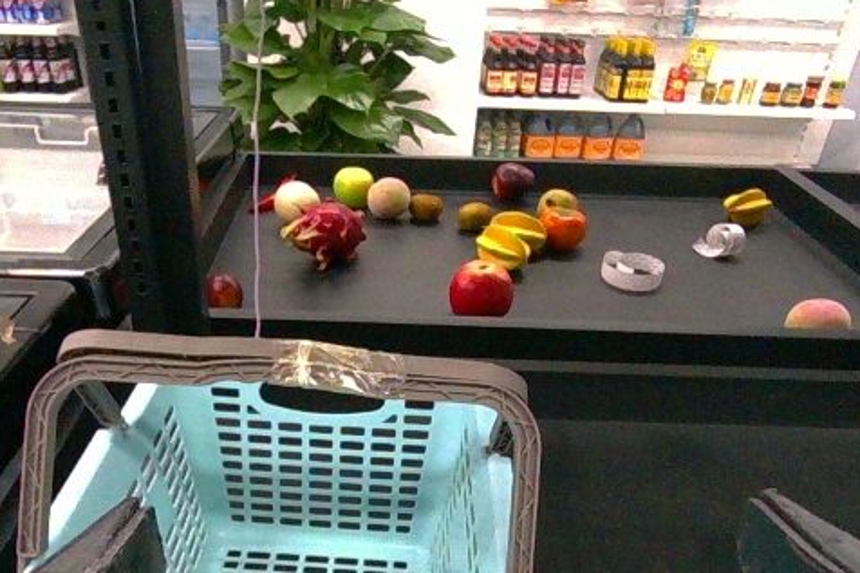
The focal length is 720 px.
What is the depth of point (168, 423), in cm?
60.1
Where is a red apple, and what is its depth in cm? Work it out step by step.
Pixel: (479, 288)
Opposite edges: (450, 288), (514, 288)
Apparent size = 514 − 450 = 64 px
Actual size ≈ 9.3 cm
Distance from the camera = focal length × actual size ÷ apparent size = 720 × 9.3 ÷ 64 = 104.6 cm
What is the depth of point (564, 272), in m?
1.29
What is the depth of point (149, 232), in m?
0.81
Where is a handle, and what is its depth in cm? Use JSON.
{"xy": [94, 356], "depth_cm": 40.4}
